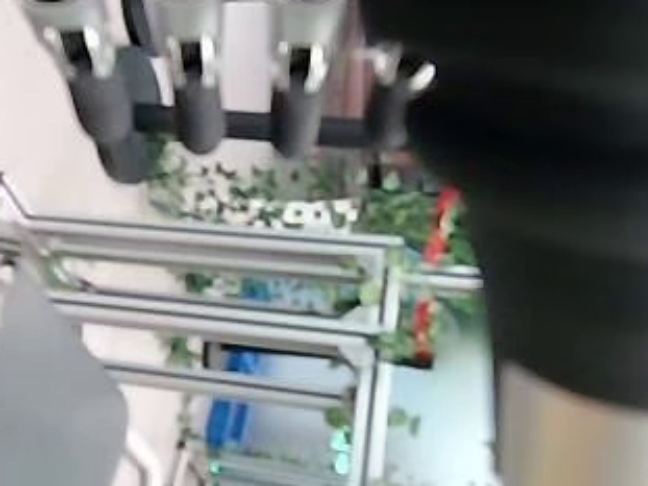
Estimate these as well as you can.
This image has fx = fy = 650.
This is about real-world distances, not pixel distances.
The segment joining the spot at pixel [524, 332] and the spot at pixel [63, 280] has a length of 108.3cm.
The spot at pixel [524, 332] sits 7.2cm from the camera.
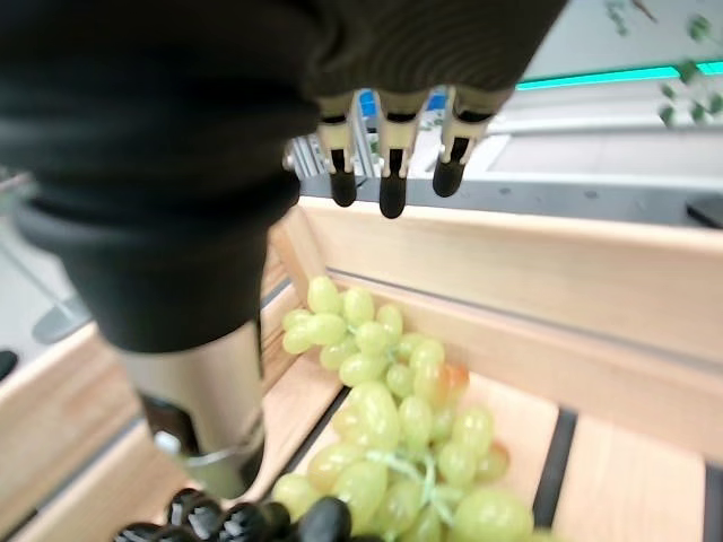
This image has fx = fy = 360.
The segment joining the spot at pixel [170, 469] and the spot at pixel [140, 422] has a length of 3.8cm.
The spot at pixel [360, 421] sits 17.9cm from the camera.
